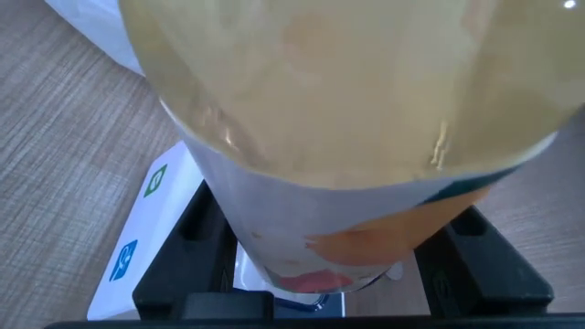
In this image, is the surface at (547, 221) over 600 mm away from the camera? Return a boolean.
False
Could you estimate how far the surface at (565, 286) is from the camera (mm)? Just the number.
226
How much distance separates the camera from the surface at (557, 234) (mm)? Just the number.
243
